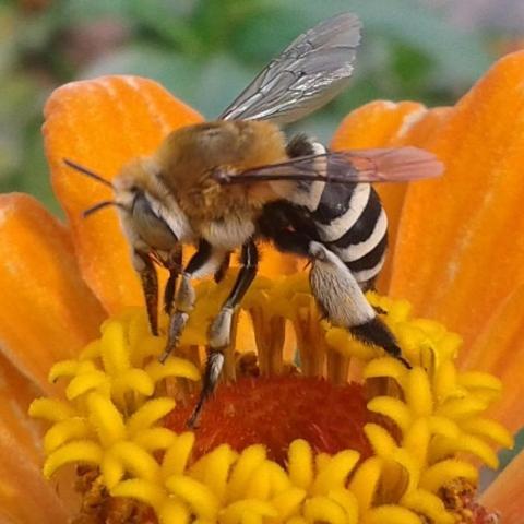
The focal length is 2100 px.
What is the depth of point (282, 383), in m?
0.087
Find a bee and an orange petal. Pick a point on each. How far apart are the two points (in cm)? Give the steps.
Bee: at (265, 200), depth ≈ 8.5 cm
Orange petal: at (105, 149), depth ≈ 9.7 cm
Difference in the image plane ≈ 0.8 cm
Depth difference = 9.7 - 8.5 = 1.2 cm
Straight-line distance = √(difference in the image plane² + depth difference²) = √(0.8² + 1.2²) = 1.4 cm
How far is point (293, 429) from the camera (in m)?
0.085
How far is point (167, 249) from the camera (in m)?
0.085
